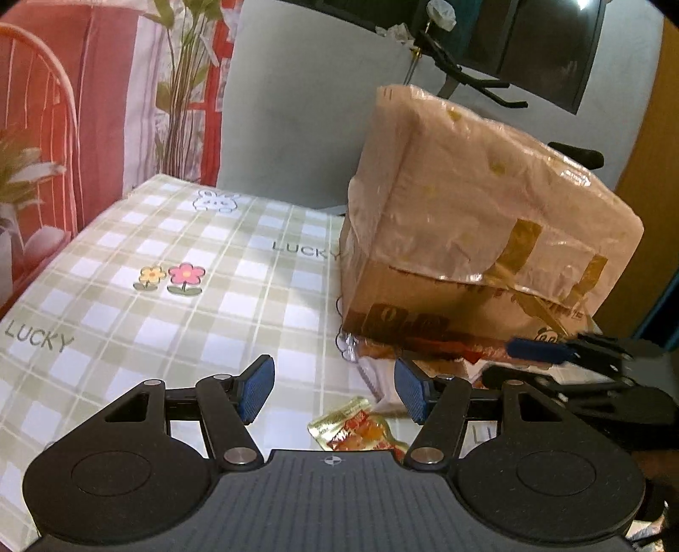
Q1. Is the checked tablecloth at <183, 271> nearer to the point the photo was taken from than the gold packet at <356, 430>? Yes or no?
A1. No

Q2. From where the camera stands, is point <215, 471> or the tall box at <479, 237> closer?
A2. Point <215, 471>

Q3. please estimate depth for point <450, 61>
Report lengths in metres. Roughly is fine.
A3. Around 1.07 metres

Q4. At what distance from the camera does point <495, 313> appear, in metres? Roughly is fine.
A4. Around 0.27 metres

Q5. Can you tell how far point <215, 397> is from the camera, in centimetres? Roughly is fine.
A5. Around 8 centimetres

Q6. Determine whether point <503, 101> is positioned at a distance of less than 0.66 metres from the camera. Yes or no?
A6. No

